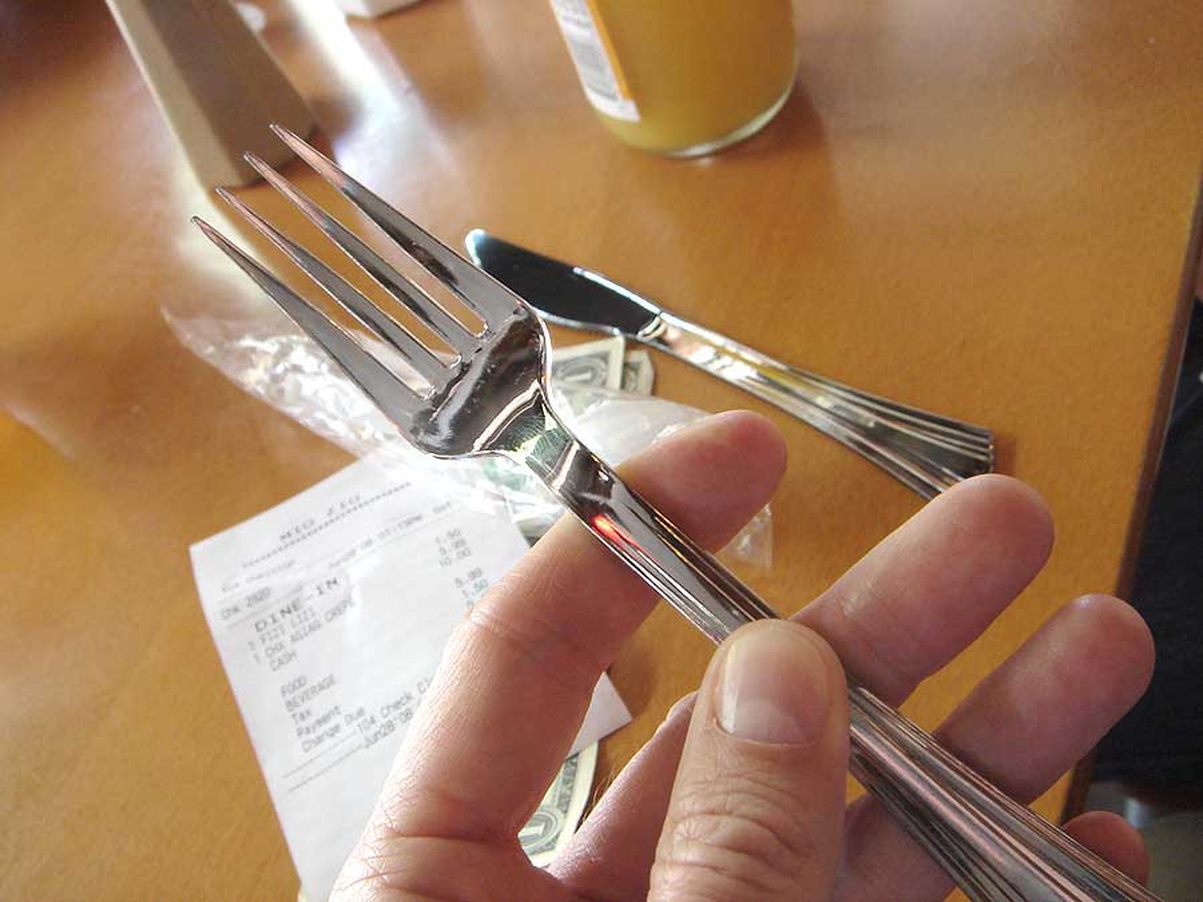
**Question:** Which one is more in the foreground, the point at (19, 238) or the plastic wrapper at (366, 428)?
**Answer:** the plastic wrapper at (366, 428)

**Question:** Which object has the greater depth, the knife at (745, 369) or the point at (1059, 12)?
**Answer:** the point at (1059, 12)

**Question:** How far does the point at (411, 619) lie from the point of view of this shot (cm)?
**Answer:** 38.3 centimetres

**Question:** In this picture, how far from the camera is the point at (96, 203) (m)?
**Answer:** 0.566 metres

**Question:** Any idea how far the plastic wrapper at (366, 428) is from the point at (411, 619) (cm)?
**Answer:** 7.9 centimetres

